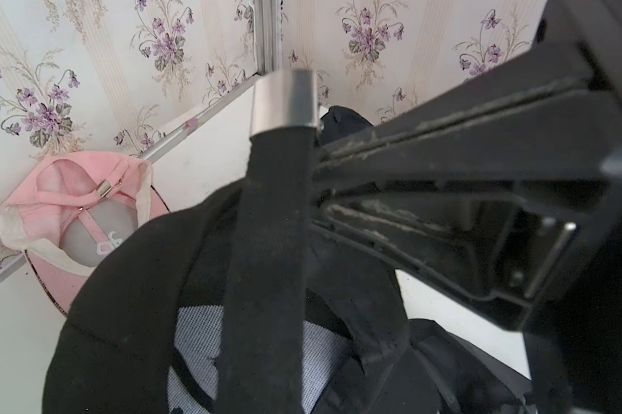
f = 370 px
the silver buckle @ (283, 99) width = 1.7 centimetres
